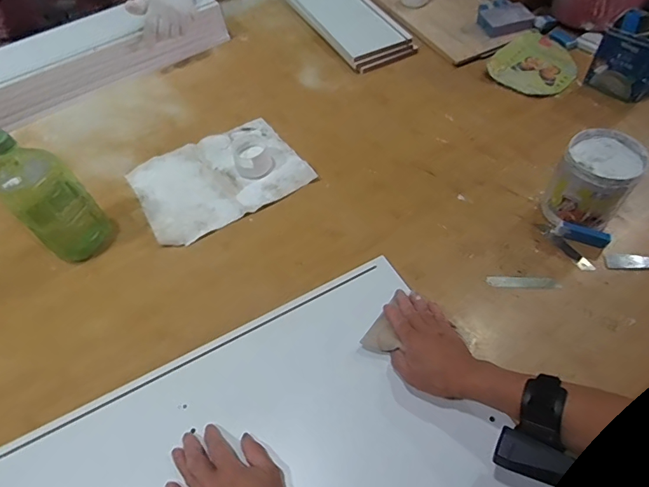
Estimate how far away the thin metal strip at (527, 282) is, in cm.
60.5
